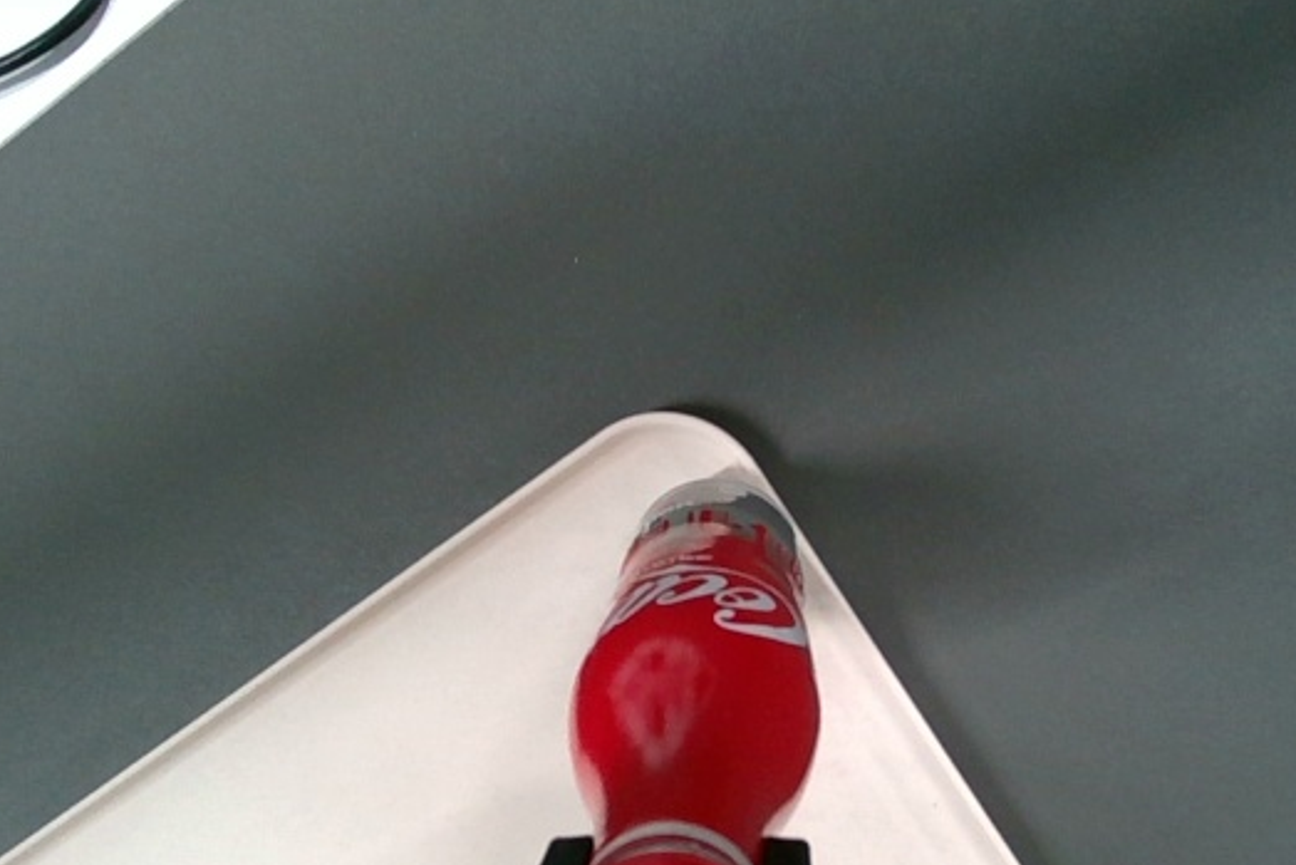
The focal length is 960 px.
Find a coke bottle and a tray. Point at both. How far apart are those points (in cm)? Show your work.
Coke bottle: at (695, 702), depth: about 16.4 cm
Tray: at (358, 814), depth: about 34.3 cm
Difference in the image plane: about 14.4 cm
Depth difference = 34.3 - 16.4 = 17.9 cm
Distance = sqrt(difference in the image plane^2 + depth difference^2) = sqrt(14.4^2 + 17.9^2) = 23.0 cm
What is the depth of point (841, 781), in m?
0.317
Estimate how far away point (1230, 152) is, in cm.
26.8
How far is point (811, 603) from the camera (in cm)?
30.6
